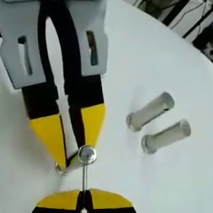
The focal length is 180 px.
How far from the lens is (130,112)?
0.23 m

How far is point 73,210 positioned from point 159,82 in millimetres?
264

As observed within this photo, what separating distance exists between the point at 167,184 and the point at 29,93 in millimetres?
203

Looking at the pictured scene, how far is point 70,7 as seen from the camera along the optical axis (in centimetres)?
11.1

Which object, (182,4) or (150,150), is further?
(182,4)

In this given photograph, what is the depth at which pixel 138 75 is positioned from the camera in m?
0.28

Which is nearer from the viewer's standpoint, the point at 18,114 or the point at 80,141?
the point at 80,141

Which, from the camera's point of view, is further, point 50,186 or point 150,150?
point 150,150

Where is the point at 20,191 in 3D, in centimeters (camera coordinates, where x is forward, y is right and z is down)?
(13.2, -7.4, 7.6)

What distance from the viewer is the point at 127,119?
0.23 metres

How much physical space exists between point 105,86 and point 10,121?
0.423ft

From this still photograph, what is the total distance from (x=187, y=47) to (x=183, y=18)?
1573mm

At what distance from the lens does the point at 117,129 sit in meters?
0.21

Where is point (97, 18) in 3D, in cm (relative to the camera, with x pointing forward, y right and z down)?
(12.3, -0.5, -6.6)

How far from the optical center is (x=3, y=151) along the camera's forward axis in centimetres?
14.1

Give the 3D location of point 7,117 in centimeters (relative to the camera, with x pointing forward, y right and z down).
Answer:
(15.7, -9.7, 1.1)

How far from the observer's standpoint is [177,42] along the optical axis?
436 mm

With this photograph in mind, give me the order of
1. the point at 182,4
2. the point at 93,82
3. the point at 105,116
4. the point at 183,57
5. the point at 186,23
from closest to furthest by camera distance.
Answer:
the point at 93,82 < the point at 105,116 < the point at 183,57 < the point at 182,4 < the point at 186,23

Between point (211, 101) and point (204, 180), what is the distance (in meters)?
0.21

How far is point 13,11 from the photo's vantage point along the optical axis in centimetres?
9.1

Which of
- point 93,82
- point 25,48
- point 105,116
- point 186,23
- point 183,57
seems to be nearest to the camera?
point 25,48

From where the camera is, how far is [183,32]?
1764 millimetres
